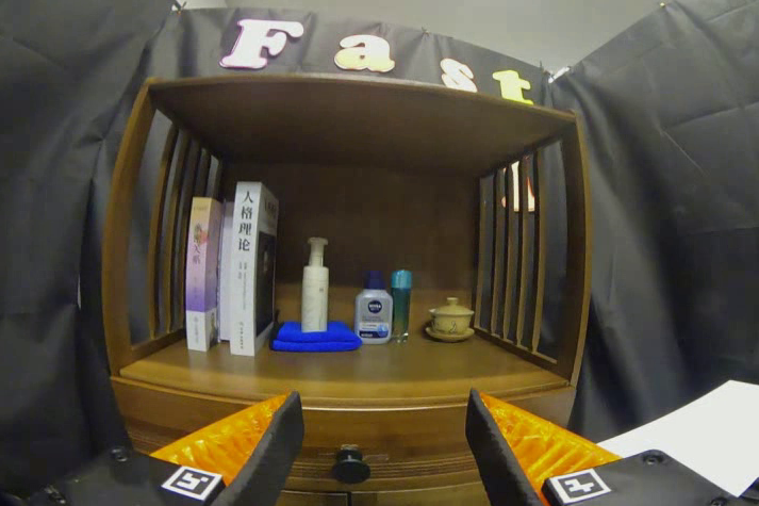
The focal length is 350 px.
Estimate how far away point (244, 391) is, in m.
0.309
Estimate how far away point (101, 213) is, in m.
0.677
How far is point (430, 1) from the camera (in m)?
1.199
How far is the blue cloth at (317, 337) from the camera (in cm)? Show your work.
Real span ≈ 12.4 cm
Edges: (275, 337), (358, 337)
Span in pixels = 358 - 275 = 83 px
Distance from the camera = focal length · real span / span in pixels = 350 · 12.4 / 83 = 52.3 cm
